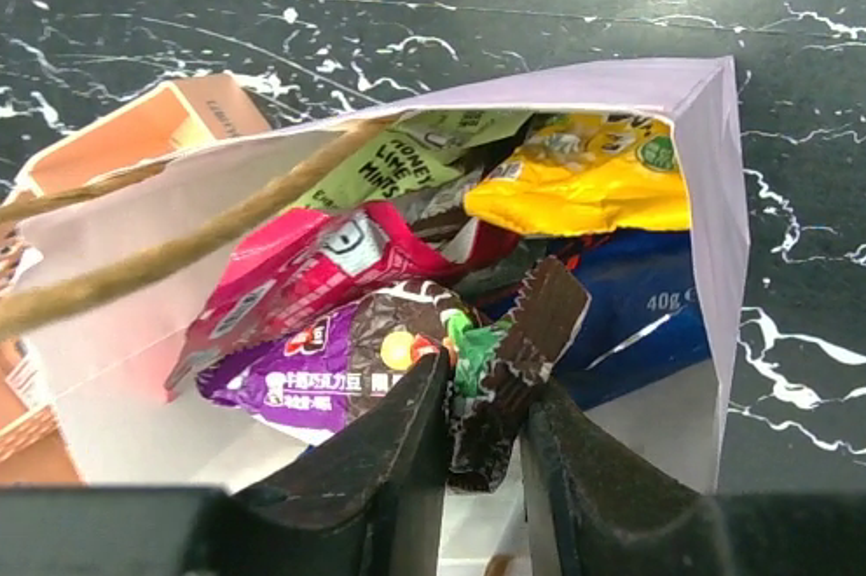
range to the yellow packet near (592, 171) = 16.9 centimetres.
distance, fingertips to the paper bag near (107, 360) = 9.9 centimetres.
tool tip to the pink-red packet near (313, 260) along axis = 3.1 centimetres.
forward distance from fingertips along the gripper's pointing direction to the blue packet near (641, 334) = 1.9 centimetres.
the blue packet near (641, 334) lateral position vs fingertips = 3.9 centimetres right.
